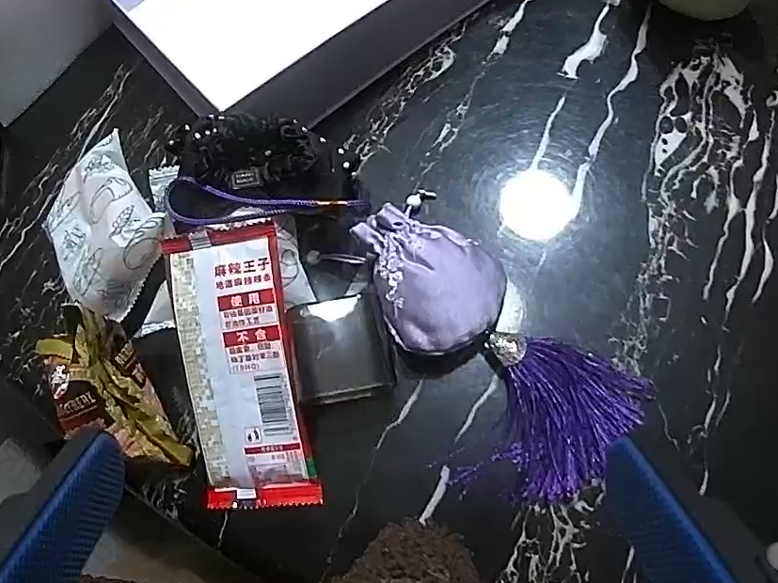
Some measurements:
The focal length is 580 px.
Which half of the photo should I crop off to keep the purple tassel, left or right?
left
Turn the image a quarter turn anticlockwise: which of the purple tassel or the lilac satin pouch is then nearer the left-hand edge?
the lilac satin pouch
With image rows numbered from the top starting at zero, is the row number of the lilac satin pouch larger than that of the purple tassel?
no
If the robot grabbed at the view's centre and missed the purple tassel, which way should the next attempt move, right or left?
right
